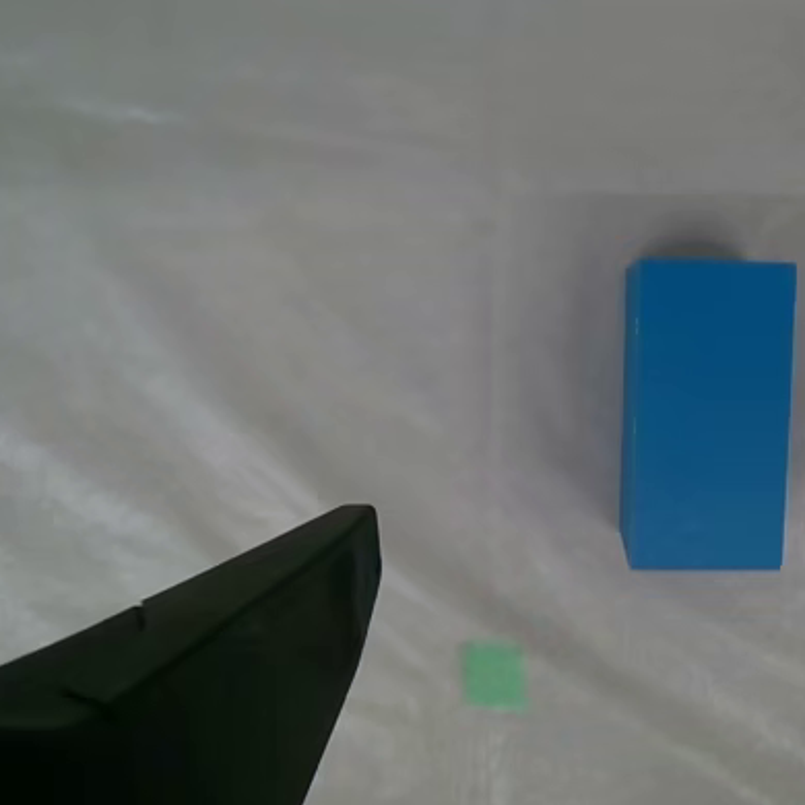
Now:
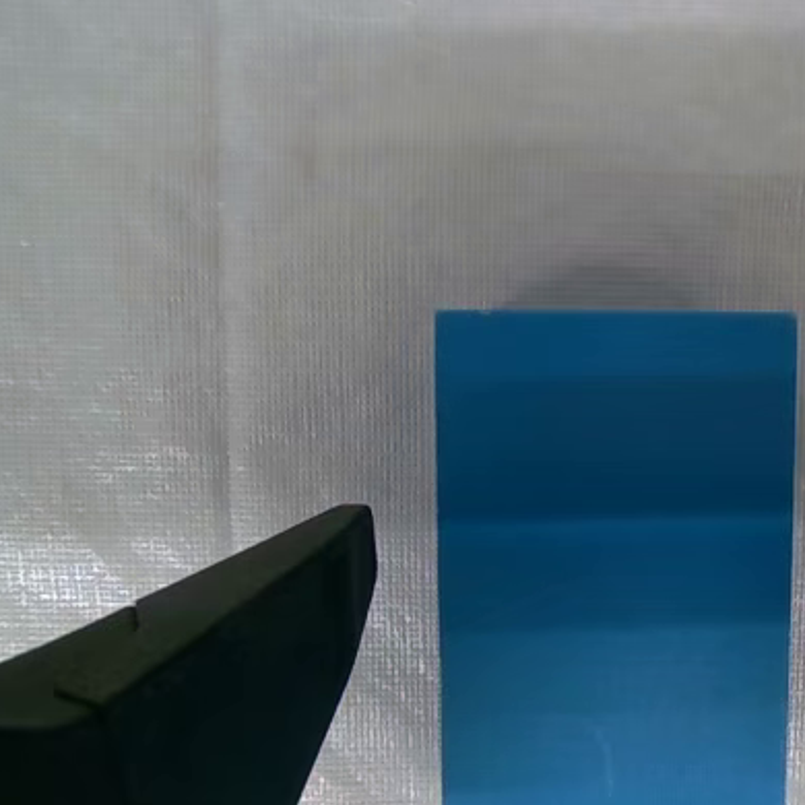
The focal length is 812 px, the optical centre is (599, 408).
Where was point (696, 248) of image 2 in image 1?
[744, 236]
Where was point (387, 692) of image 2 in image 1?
[578, 467]
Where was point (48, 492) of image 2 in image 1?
[405, 358]
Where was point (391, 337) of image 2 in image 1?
[587, 279]
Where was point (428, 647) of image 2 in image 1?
[601, 443]
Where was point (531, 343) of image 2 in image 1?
[683, 276]
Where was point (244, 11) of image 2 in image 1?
[517, 110]
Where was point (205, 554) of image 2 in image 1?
[486, 392]
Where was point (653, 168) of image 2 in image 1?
[723, 195]
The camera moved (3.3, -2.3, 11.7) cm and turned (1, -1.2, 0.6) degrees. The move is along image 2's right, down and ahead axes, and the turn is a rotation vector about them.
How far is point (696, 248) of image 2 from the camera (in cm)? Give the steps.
In image 1: (744, 236)
Lens distortion: small
With the camera's turn undone = (744, 236) rotated by (-1, 1.2, -0.6) degrees = (759, 249)
Shift in x = 759 − 696 = 63 px
Pixels from centre = 759 − 599 = 160 px
Depth = (focal length × move right − pixels from centre × move ahead) ÷ shift = (812 × 3.3 − 160 × 11.7) ÷ 63 = (2679.6 − 1872) ÷ 63 = 807.6 ÷ 63 = 12.8 cm
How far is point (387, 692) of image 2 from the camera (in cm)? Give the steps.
In image 1: (578, 467)
Lens distortion: small
With the camera's turn undone = (578, 467) rotated by (-1, 1.2, -0.6) degrees = (596, 481)
Shift in y = 481 − 692 = -211 px
Pixels from centre = 481 − 408 = 73 px
Depth = (focal length × move down − pixels from centre × move ahead) ÷ shift = (812 × (-2.3) − 73 × 11.7) ÷ (-211) = (-1867.6 − 854.1) ÷ (-211) = -2721.7 ÷ (-211) = 12.9 cm
